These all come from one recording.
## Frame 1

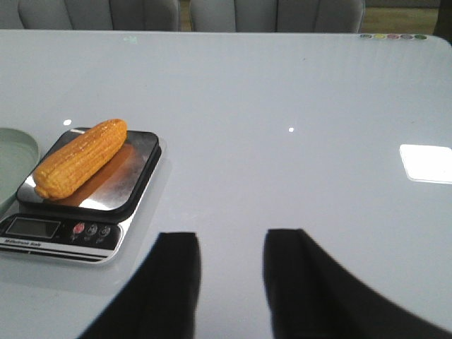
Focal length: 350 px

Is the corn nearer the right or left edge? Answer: left
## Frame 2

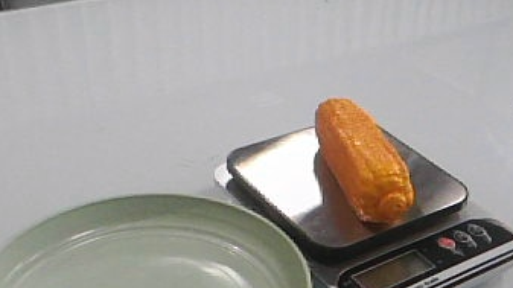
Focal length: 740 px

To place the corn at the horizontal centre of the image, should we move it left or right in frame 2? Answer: left
